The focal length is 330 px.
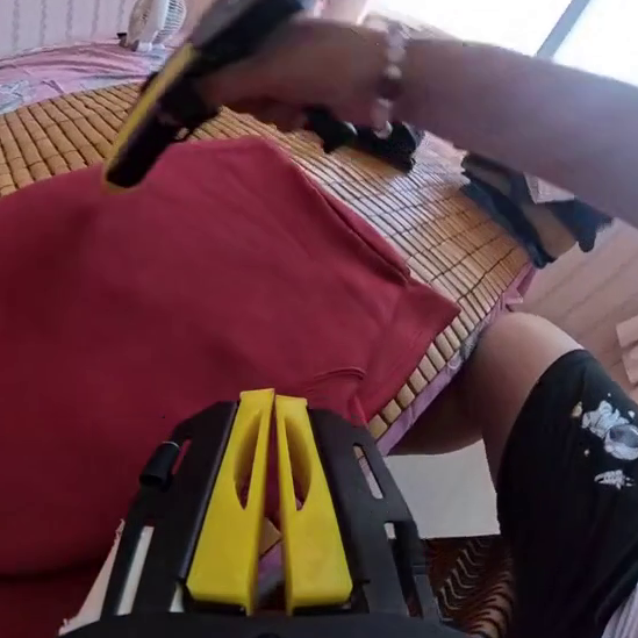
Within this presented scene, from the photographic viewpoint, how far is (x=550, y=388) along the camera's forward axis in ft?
0.848

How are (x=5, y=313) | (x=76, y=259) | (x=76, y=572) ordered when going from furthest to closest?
1. (x=76, y=259)
2. (x=5, y=313)
3. (x=76, y=572)

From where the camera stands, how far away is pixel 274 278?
9.91 inches

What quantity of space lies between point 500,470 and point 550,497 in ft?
0.246

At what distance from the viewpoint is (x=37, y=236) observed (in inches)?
7.90

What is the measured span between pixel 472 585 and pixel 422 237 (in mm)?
391

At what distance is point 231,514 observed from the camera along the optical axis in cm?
6.6

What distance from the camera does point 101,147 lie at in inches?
12.92

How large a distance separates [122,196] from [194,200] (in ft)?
0.218

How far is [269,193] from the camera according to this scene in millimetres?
324

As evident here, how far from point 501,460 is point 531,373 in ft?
0.293

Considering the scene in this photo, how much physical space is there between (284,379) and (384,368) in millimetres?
76

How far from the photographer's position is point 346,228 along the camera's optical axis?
0.317 m

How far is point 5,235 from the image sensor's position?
189 millimetres

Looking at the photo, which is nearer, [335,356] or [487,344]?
[335,356]

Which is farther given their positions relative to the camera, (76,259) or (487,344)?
(487,344)

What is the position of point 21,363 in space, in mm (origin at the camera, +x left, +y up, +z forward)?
(174, -16, 141)

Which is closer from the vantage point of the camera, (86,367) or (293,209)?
(86,367)

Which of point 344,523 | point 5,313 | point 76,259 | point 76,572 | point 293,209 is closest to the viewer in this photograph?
point 344,523

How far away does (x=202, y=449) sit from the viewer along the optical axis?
0.084m

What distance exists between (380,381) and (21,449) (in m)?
0.226

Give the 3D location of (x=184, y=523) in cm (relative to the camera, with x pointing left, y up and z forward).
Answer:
(3.1, -4.6, 6.0)

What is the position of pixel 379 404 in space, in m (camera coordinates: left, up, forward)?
(-0.041, -0.055, 0.211)
